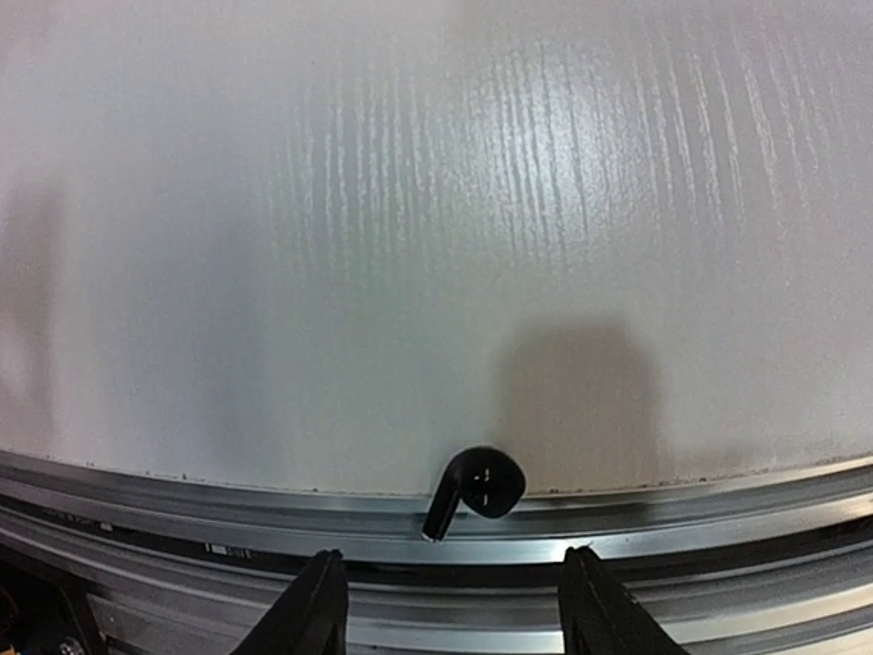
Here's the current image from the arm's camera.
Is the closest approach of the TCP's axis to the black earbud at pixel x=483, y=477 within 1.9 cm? yes
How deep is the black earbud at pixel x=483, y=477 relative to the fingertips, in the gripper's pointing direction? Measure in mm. 26 mm
